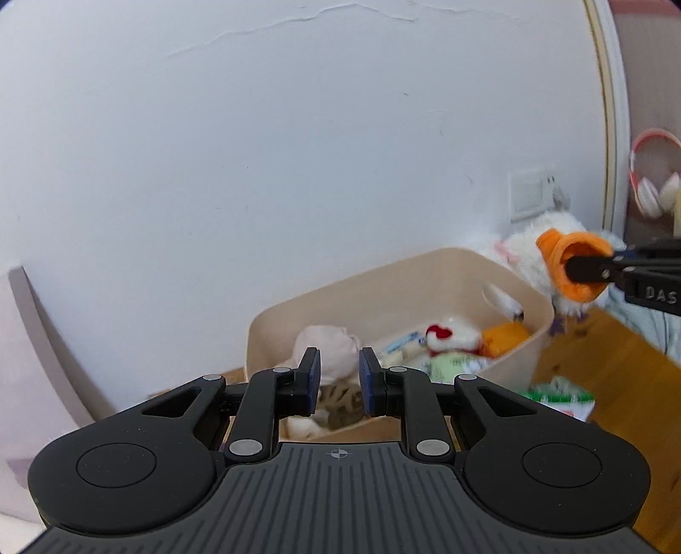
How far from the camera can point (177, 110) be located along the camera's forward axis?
294 mm

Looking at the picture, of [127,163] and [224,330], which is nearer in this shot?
[127,163]

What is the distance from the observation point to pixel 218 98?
0.997 ft

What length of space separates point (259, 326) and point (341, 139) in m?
0.245

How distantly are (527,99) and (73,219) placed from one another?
0.711 metres

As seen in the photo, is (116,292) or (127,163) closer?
(127,163)

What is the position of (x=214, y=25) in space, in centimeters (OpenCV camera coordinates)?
(-14.9, -30.0, 25.8)

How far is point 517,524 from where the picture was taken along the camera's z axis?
0.119ft

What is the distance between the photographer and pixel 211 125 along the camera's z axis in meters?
0.316

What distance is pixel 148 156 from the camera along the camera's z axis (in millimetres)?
305

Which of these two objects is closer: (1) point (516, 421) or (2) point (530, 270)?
(1) point (516, 421)

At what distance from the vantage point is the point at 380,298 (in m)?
0.407

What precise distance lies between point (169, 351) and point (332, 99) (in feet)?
1.351

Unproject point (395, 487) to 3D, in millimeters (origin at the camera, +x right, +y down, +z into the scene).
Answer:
(10, 38, 50)

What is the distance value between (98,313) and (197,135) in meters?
0.283

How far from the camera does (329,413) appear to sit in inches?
12.59

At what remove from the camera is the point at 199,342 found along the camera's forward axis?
42.8 cm
